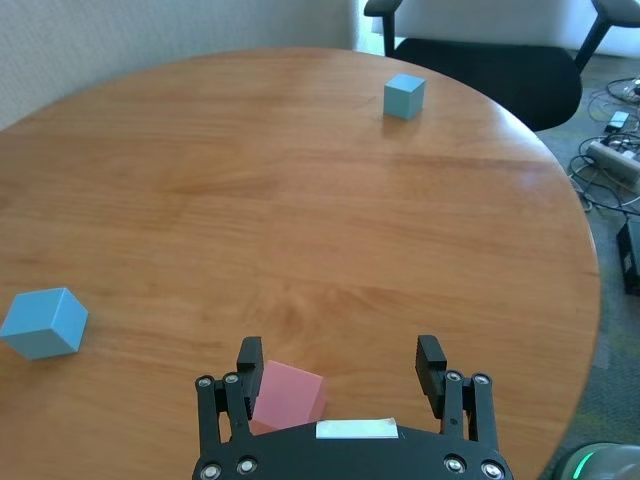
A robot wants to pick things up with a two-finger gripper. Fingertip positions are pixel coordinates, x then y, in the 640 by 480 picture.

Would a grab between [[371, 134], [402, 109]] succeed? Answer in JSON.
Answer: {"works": false, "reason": "finger_hits_object"}

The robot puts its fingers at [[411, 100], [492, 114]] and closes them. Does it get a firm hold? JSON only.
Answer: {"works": false, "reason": "finger_hits_object"}

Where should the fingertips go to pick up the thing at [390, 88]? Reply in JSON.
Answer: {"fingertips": [[382, 97], [425, 111]]}

